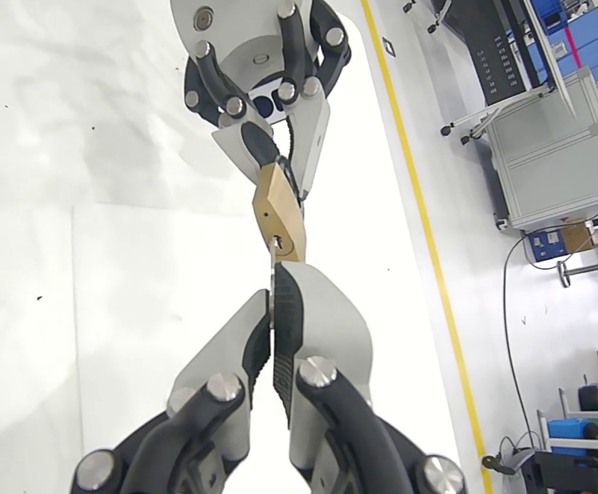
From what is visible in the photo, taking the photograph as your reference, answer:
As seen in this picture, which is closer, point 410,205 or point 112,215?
point 112,215

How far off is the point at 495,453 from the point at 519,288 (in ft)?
4.536

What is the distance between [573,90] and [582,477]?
244.4 centimetres

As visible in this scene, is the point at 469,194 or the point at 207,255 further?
the point at 469,194

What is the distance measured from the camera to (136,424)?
0.772ft

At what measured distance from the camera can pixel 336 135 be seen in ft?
1.644

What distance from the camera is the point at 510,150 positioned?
2.935 metres

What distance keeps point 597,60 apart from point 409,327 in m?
7.382

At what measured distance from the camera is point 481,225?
2.724 metres

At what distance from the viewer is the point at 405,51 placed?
2.638 meters

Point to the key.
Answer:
(272,267)

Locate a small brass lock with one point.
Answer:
(279, 212)

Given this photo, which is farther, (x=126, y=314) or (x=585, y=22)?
(x=585, y=22)

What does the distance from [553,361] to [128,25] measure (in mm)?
3795

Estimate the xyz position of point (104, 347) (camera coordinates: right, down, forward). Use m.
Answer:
(-0.141, 0.072, 0.238)

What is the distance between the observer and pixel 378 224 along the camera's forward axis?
508mm

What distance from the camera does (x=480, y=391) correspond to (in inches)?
83.03

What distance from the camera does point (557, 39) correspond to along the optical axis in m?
2.565

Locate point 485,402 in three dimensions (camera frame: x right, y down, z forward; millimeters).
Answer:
(1121, 917, 2117)
